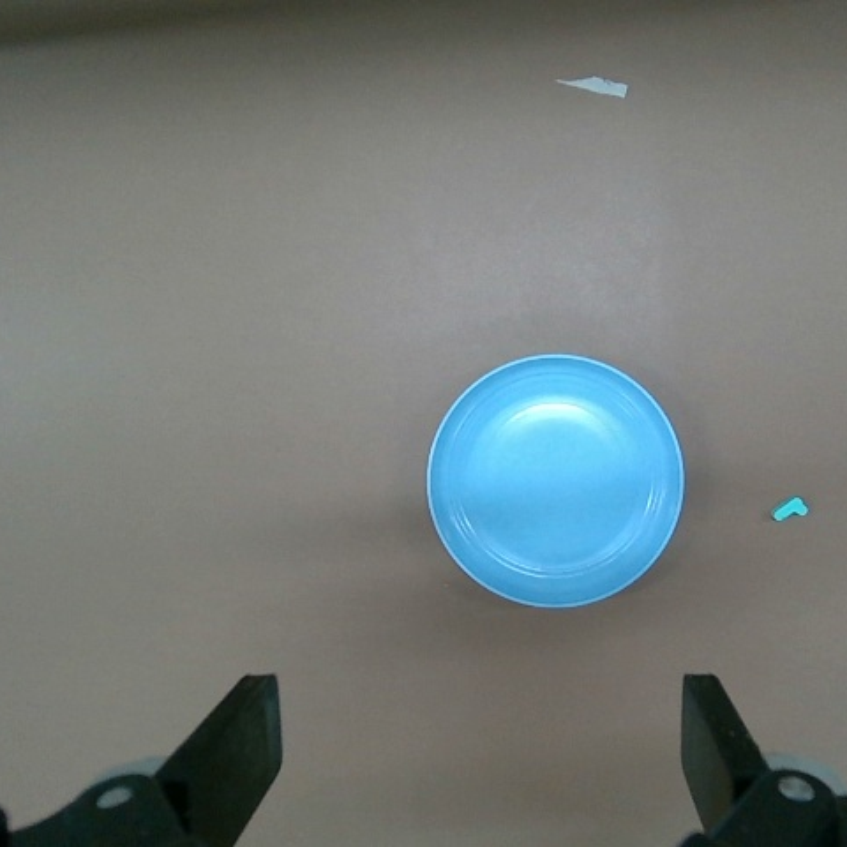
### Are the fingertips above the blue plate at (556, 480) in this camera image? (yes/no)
No

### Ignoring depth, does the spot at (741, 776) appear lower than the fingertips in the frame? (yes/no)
Yes

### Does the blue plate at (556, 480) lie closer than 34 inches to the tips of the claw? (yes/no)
Yes

